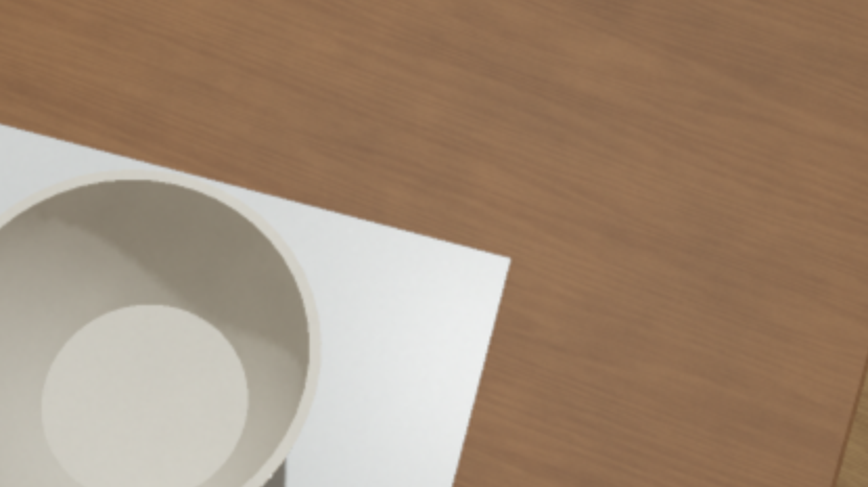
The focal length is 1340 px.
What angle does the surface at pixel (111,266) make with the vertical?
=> Around 26 degrees.
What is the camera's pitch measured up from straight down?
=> Around 24 degrees.
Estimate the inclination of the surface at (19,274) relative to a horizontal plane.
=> Around 70 degrees.
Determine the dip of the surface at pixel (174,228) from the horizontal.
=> Around 70 degrees.
